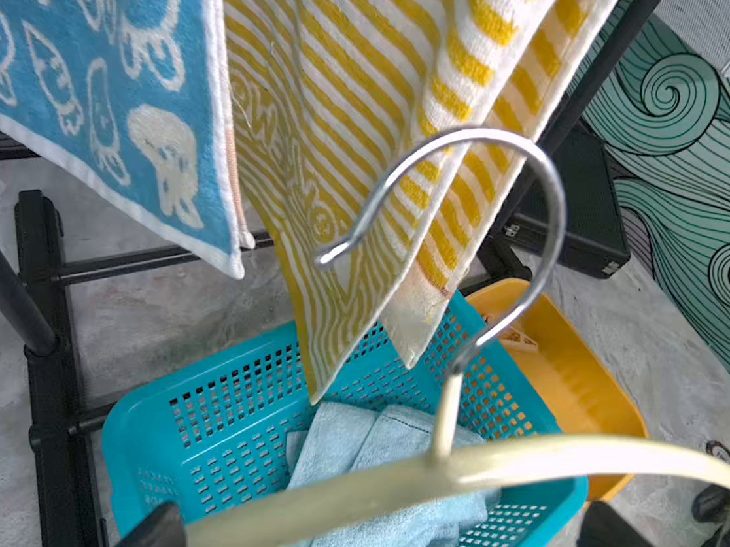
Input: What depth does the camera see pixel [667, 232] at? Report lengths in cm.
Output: approx. 75.5 centimetres
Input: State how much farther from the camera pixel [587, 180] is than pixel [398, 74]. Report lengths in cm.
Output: approx. 52.7 centimetres
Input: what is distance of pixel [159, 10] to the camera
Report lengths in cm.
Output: approx. 17.1 centimetres
